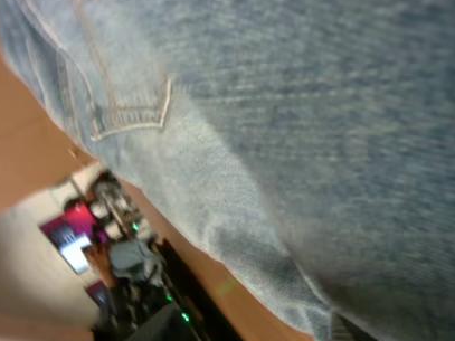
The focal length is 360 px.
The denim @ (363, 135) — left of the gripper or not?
No
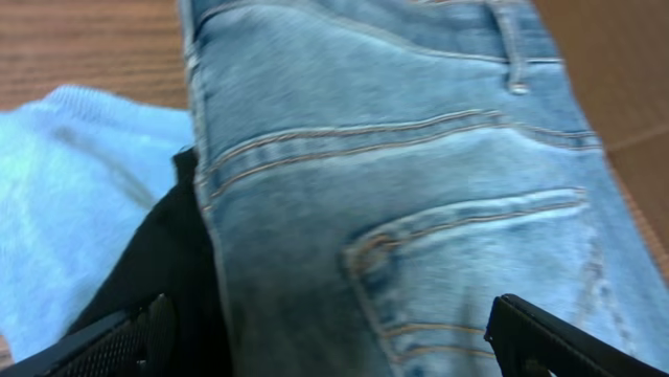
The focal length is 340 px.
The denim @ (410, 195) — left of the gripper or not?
No
